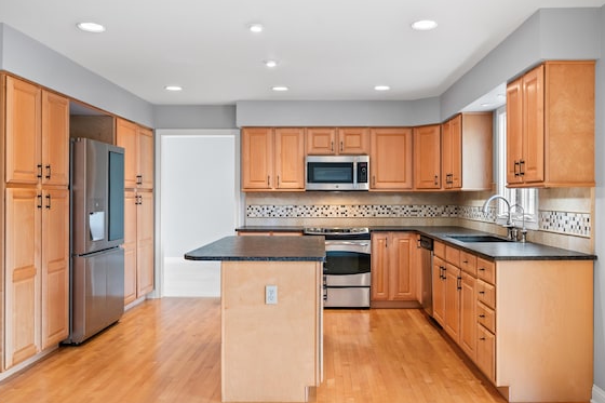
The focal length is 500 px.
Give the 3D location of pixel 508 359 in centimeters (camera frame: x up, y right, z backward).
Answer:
(-95, 125, -302)

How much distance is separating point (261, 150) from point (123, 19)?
9.34 ft

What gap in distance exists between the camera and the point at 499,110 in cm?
478

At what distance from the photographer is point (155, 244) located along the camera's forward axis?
6.23 m

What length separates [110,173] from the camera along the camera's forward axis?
4681 millimetres

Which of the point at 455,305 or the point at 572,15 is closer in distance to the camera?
the point at 572,15

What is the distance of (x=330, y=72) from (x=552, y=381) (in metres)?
3.01

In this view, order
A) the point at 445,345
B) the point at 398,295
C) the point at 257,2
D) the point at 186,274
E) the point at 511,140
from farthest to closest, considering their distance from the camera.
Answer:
the point at 186,274 > the point at 398,295 > the point at 445,345 > the point at 511,140 > the point at 257,2

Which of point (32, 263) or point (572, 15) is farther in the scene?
point (32, 263)

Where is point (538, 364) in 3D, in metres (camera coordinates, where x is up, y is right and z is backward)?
(-0.98, 1.43, -3.01)

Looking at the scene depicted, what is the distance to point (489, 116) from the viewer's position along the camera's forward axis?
16.3 feet

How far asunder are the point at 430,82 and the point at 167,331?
11.4ft

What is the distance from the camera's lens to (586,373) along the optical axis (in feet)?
9.83

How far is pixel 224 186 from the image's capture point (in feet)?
32.7

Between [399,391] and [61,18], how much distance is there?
320cm

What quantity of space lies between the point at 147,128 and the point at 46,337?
2.88 meters

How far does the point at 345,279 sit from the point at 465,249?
2.11m

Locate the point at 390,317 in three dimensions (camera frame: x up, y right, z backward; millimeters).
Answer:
(-1209, 923, -5258)

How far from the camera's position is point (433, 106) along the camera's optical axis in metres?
5.67

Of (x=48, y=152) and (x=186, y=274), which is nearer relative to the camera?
(x=48, y=152)

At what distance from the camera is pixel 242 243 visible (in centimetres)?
378

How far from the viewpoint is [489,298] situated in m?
3.17

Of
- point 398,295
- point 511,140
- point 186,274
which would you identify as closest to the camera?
point 511,140
